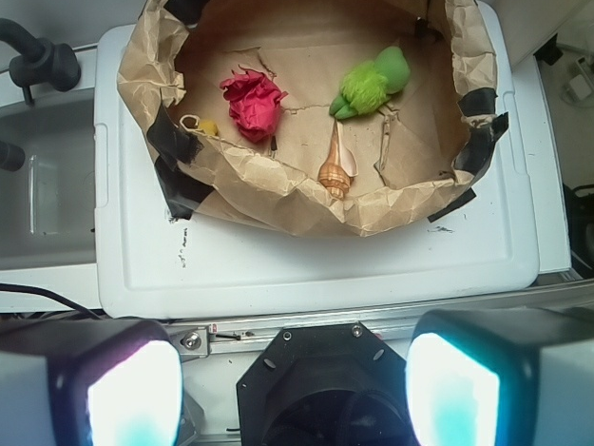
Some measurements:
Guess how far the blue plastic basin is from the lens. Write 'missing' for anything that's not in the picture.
missing
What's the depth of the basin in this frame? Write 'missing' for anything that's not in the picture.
177 mm.
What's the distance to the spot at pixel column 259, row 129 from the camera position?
251 mm.
